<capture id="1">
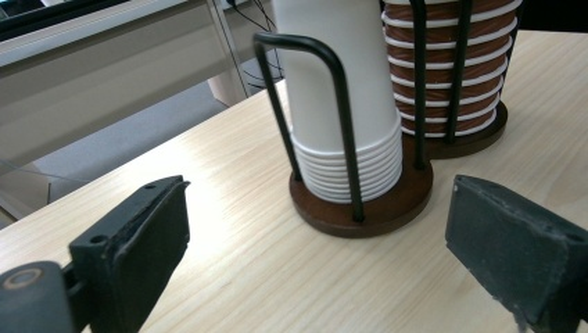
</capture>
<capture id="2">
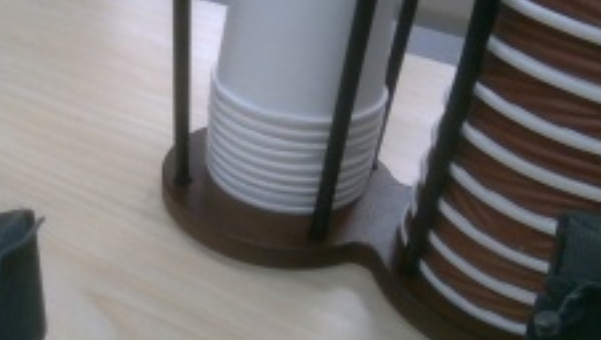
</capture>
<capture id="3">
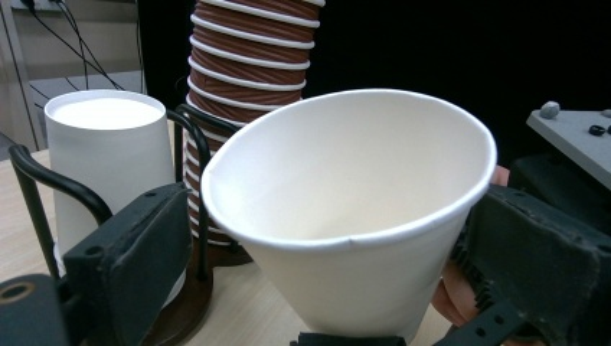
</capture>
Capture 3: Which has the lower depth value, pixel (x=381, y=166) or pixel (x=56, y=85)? Pixel (x=381, y=166)
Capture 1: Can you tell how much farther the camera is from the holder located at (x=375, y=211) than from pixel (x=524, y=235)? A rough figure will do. 5 in
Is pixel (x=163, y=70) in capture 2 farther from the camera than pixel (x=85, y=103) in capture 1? No
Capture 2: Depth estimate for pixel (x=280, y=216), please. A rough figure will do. 9 in
